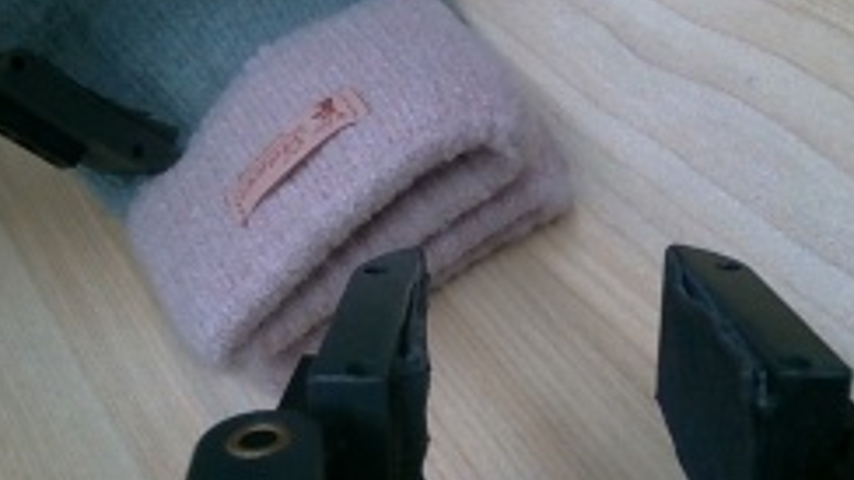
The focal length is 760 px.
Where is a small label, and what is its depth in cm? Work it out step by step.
Location: (341, 106)
Opposite edges: (231, 204), (355, 95)
Size in pixels = √((355 − 231)² + (204 − 95)²) = 165 px
Physical size ≈ 3.3 cm
Distance from the camera = focal length × physical size ÷ size in pixels = 760 × 3.3 ÷ 165 = 15.2 cm
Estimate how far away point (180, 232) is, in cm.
16.0
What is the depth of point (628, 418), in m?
0.145
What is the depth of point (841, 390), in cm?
7.0
